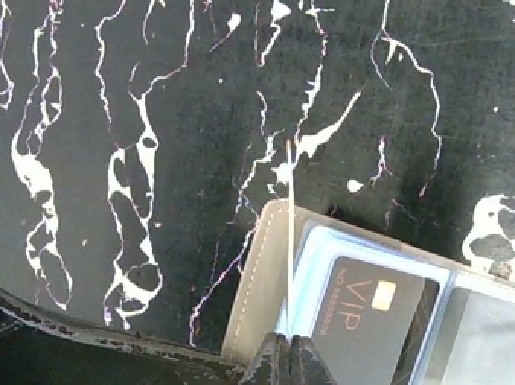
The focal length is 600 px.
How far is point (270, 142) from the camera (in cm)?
26.0
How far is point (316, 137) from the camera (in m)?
0.26
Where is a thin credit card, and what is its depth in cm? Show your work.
Position in the image: (375, 309)
Edge pixels: (315, 322), (418, 356)
Span in the image = √((418 - 315)² + (356 - 322)²) = 108 px
Physical span ≈ 4.5 cm
Depth = focal length · physical span / span in the image = 600 · 4.5 / 108 = 25.0 cm
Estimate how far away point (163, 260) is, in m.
0.28
